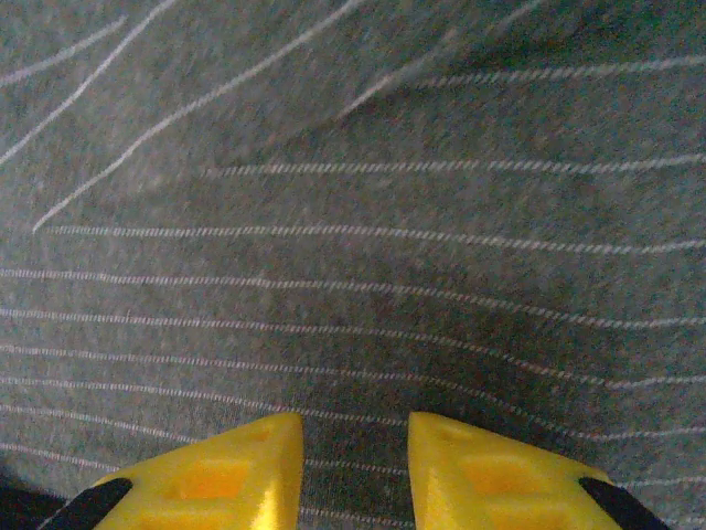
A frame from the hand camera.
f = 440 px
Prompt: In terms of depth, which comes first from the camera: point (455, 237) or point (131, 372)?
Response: Point (455, 237) is nearer the lens.

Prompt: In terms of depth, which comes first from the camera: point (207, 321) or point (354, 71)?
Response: Point (354, 71) is nearer the lens.

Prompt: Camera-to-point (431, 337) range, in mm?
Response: 86 mm.

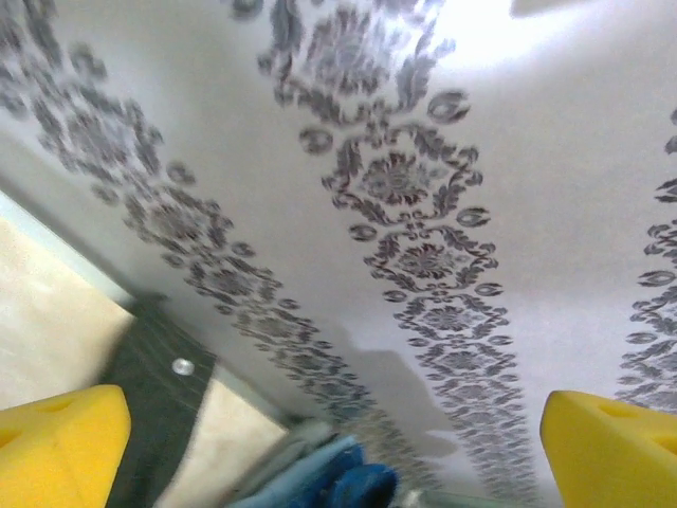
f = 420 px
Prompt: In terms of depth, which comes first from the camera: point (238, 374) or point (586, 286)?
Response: Point (586, 286) is nearer the lens.

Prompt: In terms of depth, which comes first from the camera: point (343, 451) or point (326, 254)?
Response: Point (326, 254) is nearer the lens.

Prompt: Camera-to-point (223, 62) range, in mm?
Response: 157 mm.

